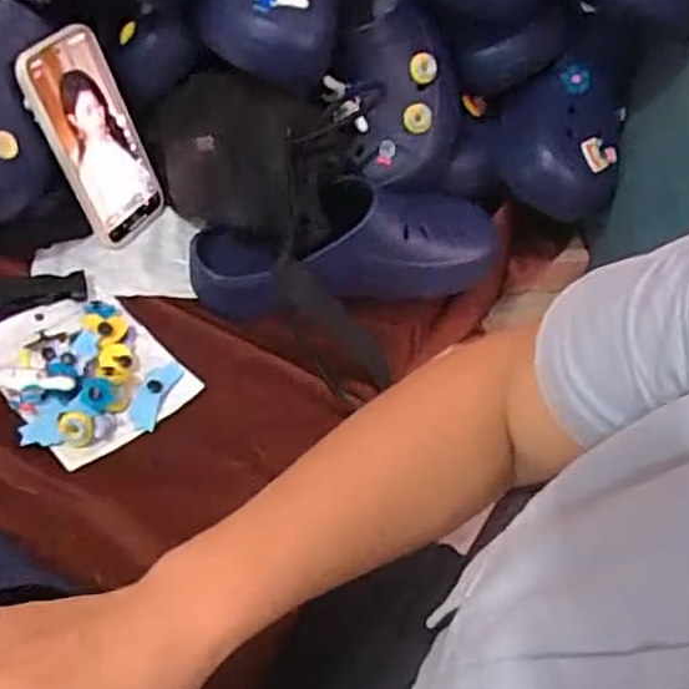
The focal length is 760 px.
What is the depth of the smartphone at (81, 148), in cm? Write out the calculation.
Edges: (44, 39), (140, 232)
True span across the view ≈ 17.8 cm
Span in the image = √((140 − 44)² + (232 − 39)²) = 216 px
Distance = focal length × true span ÷ span in the image = 760 × 17.8 ÷ 216 = 62.6 cm
